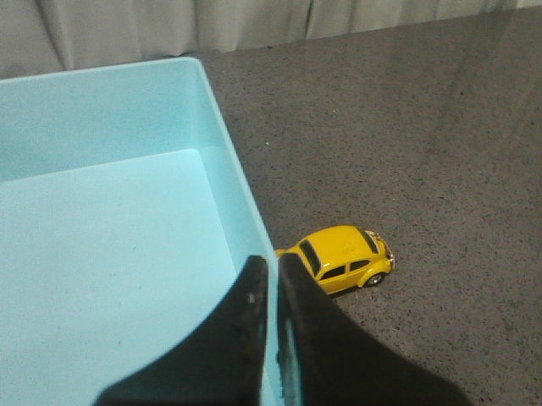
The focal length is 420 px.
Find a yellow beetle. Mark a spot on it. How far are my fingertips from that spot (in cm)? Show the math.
Where the fingertips would meet: at (270, 304), depth ≈ 11.6 cm
Yellow beetle: at (345, 257), depth ≈ 31.2 cm
Ahead = object depth - fingertip depth = 31.2 - 11.6 = 19.6 cm
Right of the fingertips ≈ 5.5 cm
Down from the fingertips ≈ 2.0 cm
Straight-line distance = √(ahead² + right² + down²) = √(19.6² + 5.5² + 2.0²) = 20.5 cm
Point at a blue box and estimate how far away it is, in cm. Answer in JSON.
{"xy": [130, 220], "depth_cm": 37.4}
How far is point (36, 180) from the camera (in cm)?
40.4
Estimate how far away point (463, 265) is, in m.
0.354
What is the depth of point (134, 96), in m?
0.381
